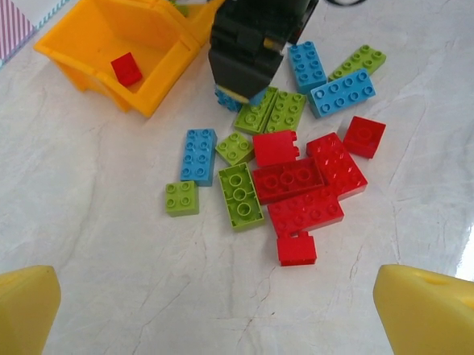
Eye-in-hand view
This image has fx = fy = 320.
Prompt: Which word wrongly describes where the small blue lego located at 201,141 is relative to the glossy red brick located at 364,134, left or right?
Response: Right.

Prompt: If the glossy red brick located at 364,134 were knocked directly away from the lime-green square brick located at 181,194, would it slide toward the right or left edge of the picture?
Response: Right.

